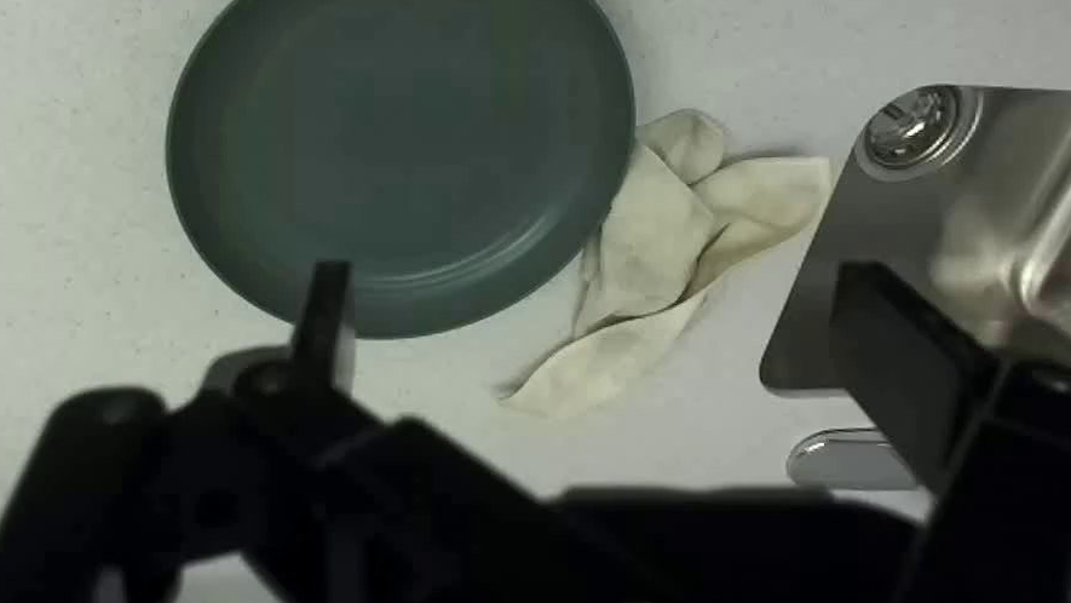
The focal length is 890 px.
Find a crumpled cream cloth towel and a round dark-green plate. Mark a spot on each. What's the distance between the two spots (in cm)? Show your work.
Crumpled cream cloth towel: at (654, 248), depth ≈ 51.5 cm
Round dark-green plate: at (401, 131), depth ≈ 49.8 cm
Difference across the image ≈ 16.1 cm
Depth difference = 51.5 - 49.8 = 1.7 cm
Distance = sqrt(difference across the image^2 + depth difference^2) = sqrt(16.1^2 + 1.7^2) = 16.2 cm
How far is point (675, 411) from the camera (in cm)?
67.0
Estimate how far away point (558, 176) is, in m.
0.52
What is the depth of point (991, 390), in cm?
11.8
